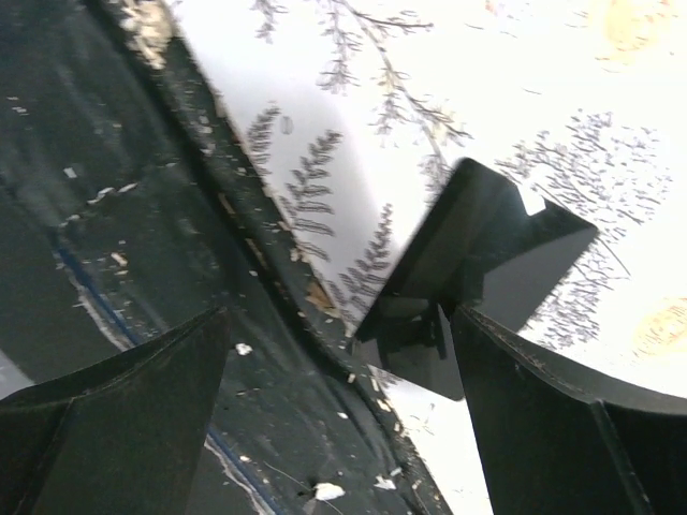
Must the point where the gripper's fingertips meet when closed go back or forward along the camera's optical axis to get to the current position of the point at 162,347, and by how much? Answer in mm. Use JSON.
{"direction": "back", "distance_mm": 47}

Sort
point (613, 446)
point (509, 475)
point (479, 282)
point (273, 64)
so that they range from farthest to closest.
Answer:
point (479, 282) > point (273, 64) > point (509, 475) > point (613, 446)

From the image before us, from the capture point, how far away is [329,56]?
121 millimetres

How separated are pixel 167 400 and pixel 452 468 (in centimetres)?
14.2

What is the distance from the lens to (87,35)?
0.13 meters

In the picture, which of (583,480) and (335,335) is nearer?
(583,480)

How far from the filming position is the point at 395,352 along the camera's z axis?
6.44 inches

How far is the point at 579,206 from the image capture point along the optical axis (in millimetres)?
134

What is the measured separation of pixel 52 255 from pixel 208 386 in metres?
0.09

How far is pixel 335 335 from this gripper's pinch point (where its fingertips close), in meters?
0.02

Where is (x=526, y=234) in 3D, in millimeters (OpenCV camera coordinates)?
(61, -9, 139)

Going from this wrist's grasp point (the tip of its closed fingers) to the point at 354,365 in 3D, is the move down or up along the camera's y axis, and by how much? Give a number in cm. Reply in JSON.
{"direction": "down", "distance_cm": 2.3}

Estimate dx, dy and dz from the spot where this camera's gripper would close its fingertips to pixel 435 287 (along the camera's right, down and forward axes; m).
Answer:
(0.034, -0.011, 0.001)

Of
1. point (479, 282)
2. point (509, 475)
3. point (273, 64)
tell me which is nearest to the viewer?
point (509, 475)

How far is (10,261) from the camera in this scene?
0.16 meters

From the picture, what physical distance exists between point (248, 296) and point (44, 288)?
0.08 m

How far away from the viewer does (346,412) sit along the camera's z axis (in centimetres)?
18.5

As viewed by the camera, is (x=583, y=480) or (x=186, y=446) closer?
(x=583, y=480)

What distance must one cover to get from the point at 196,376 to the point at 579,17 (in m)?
0.14

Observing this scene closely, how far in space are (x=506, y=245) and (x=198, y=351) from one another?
0.10 meters

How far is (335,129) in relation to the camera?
0.425 feet

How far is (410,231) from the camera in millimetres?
142

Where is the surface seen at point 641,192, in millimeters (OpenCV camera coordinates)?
(94, -22, 131)

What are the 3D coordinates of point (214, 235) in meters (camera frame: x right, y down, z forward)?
(-0.047, -0.010, 0.153)

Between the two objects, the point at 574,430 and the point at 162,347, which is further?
the point at 162,347

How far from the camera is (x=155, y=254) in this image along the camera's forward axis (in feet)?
0.52

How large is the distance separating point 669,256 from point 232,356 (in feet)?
0.54
